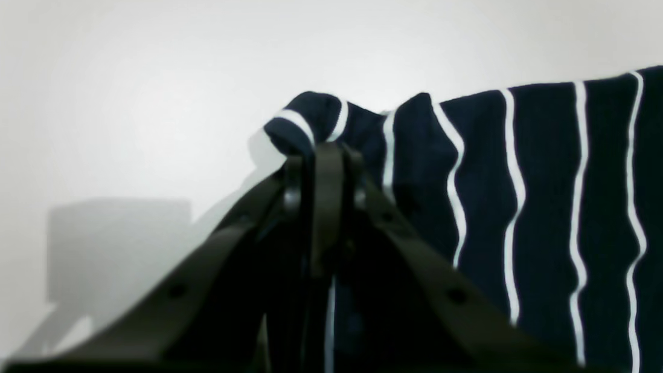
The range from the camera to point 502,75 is 14.8 centimeters.
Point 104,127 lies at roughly 13.9 centimeters from the camera.
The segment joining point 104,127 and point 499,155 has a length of 17.3 centimeters.
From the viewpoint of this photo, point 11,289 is 14.6 centimeters away.
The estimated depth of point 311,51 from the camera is 14.1 centimeters.
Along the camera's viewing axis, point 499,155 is 14.7 centimeters out.
